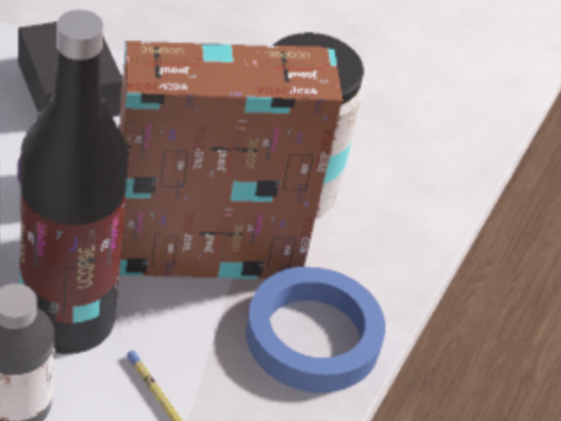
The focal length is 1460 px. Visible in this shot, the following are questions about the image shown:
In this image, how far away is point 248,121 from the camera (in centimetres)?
106.7

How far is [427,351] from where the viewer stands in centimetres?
216.3

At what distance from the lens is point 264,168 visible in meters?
1.105

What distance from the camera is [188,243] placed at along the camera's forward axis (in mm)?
1160

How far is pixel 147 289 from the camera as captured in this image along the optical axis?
1178 millimetres

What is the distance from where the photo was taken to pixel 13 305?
3.265ft

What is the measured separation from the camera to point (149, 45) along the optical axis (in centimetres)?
107.4

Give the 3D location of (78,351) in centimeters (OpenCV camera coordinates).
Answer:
(-15.6, 10.9, 112.2)

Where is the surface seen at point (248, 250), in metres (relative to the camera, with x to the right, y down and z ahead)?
(-0.026, 0.032, 1.173)

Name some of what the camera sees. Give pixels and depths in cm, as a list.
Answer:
- pencil (169, 409): 109.1 cm
- box (223, 156): 109.1 cm

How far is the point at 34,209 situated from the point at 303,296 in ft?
0.877

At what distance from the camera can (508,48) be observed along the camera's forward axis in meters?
1.447
